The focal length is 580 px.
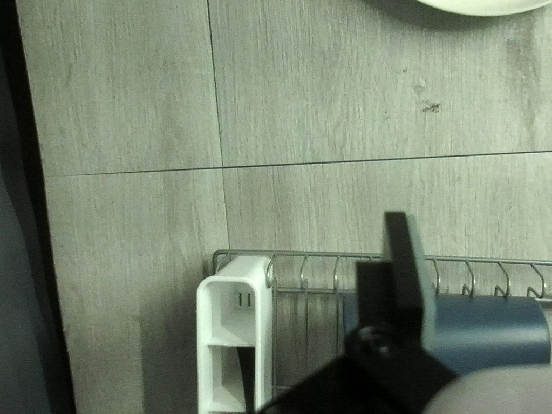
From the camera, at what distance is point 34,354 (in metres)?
0.54

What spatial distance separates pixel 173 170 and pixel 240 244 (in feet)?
0.28

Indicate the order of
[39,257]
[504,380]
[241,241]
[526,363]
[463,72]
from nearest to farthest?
[504,380] < [526,363] < [463,72] < [241,241] < [39,257]

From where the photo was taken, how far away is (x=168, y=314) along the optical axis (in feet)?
1.73

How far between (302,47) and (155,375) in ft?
1.04

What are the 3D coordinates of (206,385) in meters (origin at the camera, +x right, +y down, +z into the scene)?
(-0.049, 0.129, 0.421)

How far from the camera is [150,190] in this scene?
515 mm

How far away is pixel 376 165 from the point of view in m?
0.48

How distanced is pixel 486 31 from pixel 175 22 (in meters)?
0.25

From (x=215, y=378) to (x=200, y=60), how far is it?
253 millimetres

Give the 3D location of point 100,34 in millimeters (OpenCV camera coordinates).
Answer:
(-141, -141, 505)

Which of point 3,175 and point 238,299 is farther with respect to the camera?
point 3,175

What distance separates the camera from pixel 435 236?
476mm

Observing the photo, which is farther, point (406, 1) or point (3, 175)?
point (3, 175)

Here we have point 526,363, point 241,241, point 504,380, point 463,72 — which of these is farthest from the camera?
point 241,241

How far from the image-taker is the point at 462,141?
1.520 feet

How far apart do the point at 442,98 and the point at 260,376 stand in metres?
0.26

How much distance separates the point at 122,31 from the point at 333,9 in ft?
0.57

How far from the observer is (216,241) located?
510 mm

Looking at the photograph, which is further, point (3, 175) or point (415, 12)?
point (3, 175)

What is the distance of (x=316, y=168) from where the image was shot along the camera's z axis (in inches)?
19.15

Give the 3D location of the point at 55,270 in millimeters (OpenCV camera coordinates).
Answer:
(-194, 57, 541)

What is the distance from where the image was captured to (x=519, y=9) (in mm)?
427
